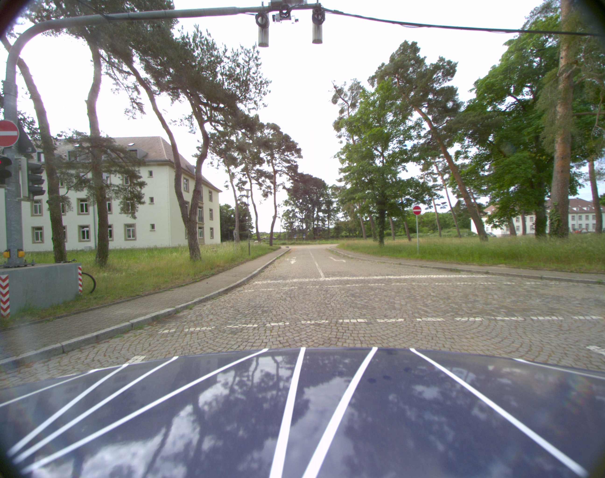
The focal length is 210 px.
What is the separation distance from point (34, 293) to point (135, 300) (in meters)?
1.82

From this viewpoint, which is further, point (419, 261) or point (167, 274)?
point (419, 261)

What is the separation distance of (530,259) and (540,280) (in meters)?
2.05

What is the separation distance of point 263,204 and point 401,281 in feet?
106

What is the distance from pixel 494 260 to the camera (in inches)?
387

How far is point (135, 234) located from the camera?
90.1 feet

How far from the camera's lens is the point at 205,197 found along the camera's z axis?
37.5m

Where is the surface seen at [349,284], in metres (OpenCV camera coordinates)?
(1.67, 1.57, 7.80)

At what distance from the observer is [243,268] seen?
12010 millimetres

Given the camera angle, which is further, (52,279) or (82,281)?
(82,281)

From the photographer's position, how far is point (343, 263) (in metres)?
14.2

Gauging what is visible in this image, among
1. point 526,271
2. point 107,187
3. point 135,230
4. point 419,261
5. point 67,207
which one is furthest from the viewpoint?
point 135,230

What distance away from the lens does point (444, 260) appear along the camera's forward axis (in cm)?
1150

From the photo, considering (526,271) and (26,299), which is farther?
(526,271)

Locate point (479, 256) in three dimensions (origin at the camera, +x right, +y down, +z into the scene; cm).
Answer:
(857, 72, 1034)

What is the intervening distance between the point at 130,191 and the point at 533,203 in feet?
83.8

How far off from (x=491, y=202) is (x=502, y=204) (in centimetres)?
247

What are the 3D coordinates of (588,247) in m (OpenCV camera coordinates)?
(11.90, 0.23, 8.87)

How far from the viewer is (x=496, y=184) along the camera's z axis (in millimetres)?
17803

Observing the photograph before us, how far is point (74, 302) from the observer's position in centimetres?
526

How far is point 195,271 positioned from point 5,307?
5736mm

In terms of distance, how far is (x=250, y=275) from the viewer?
32.1ft

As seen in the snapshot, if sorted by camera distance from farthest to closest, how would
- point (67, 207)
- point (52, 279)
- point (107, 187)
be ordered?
point (107, 187) → point (67, 207) → point (52, 279)
